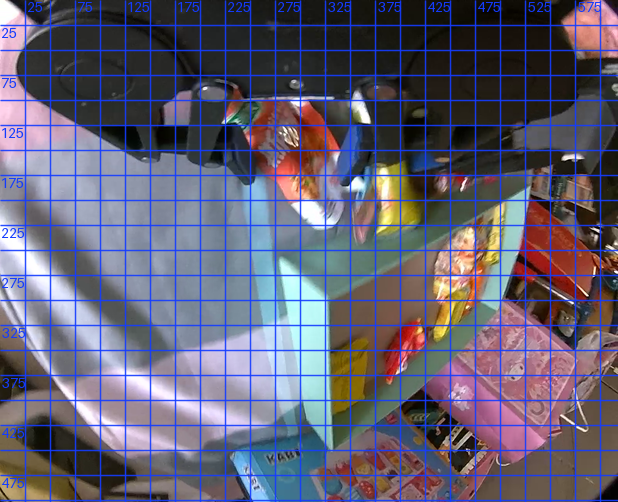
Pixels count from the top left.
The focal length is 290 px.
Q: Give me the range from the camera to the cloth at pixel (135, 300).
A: Around 16 centimetres
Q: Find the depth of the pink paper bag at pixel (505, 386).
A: Around 32 centimetres
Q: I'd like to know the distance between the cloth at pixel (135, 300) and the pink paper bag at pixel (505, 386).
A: Around 49 centimetres
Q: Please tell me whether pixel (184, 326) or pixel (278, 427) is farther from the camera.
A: Pixel (278, 427)
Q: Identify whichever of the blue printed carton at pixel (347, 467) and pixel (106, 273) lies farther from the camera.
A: The blue printed carton at pixel (347, 467)
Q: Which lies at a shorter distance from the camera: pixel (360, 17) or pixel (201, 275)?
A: Pixel (360, 17)
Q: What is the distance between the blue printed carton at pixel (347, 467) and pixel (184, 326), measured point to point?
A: Around 31 centimetres
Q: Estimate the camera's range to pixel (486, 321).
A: Around 41 centimetres
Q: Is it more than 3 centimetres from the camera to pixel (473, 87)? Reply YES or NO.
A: YES
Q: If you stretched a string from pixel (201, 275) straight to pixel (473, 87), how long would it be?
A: Around 18 centimetres
